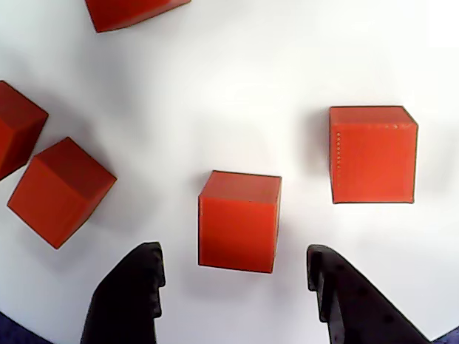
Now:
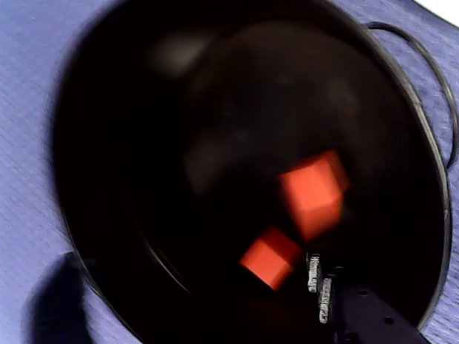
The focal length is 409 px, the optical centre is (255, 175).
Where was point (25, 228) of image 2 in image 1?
out of view
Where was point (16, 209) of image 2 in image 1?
out of view
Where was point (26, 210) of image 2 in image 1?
out of view
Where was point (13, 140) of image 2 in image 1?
out of view
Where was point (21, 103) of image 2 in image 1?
out of view
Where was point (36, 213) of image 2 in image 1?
out of view
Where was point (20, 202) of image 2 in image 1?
out of view
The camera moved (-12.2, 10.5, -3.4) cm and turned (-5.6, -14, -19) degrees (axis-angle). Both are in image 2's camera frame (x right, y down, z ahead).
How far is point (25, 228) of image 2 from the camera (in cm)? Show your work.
In image 1: out of view, so can't triangulate
Estimated depth ~ 27.1 cm
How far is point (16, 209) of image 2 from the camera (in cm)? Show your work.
In image 1: out of view, so can't triangulate
Estimated depth ~ 26.9 cm
